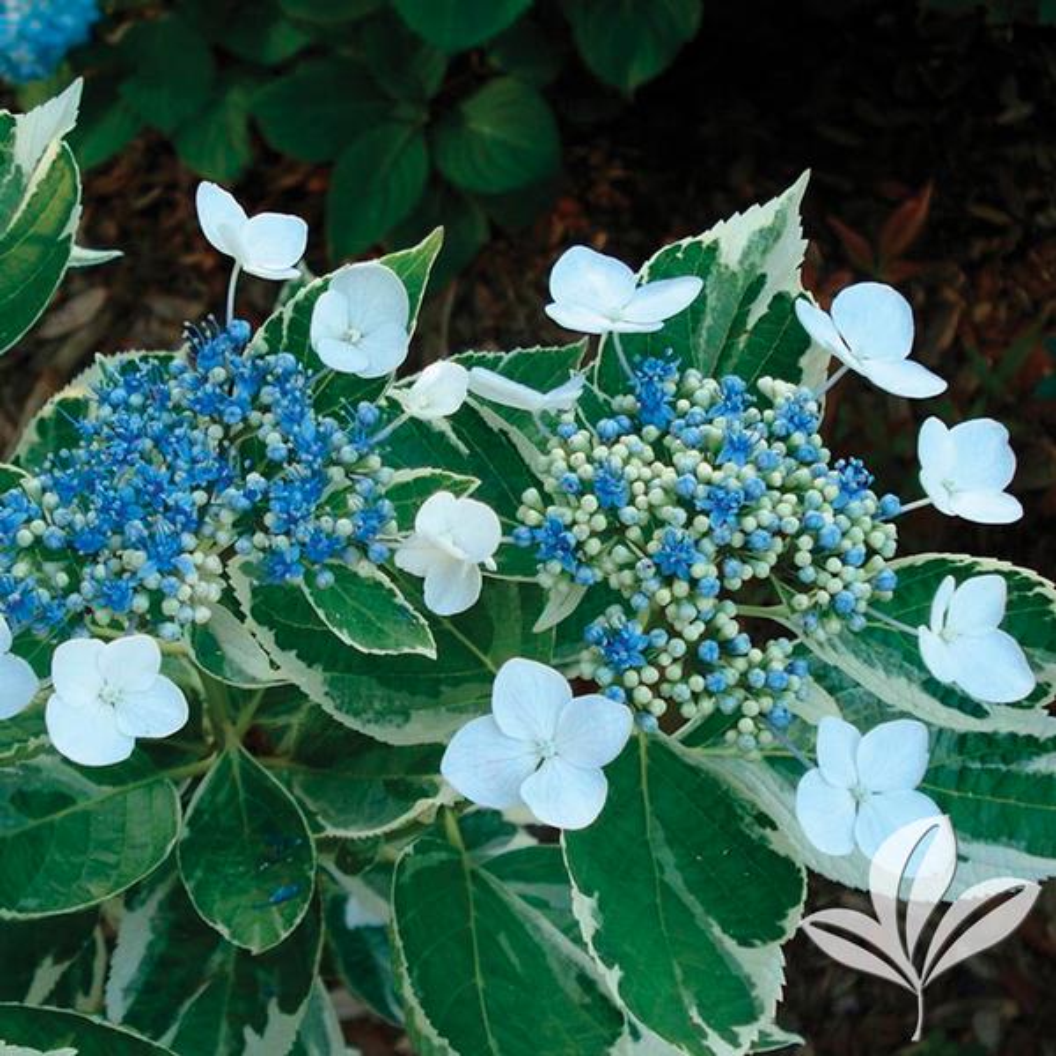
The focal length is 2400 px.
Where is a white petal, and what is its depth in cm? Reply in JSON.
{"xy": [488, 764], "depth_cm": 49.8}
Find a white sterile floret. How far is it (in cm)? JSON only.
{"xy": [539, 747], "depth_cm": 49.9}
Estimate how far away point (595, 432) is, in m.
0.54
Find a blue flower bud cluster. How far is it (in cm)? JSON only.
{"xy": [708, 541], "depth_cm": 51.7}
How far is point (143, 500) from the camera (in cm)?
51.2
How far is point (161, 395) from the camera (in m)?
0.53
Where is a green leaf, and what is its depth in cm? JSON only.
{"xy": [395, 678], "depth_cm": 56.8}
